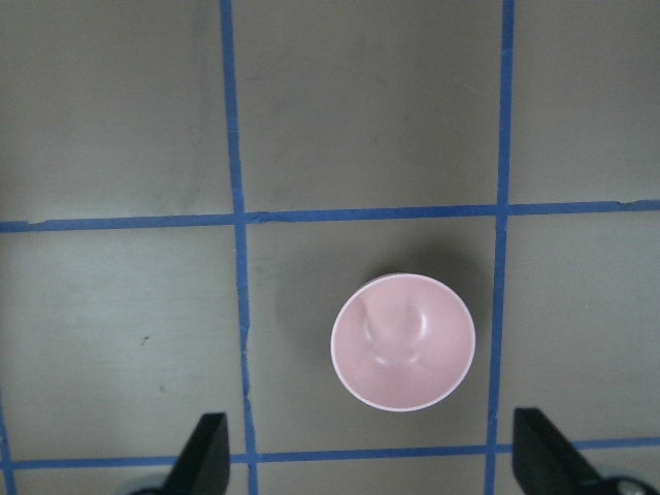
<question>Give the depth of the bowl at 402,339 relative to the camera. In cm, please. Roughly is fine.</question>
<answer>Roughly 45 cm from the viewpoint.</answer>
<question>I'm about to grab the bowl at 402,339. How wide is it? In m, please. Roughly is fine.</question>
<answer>Somewhere near 0.12 m.</answer>
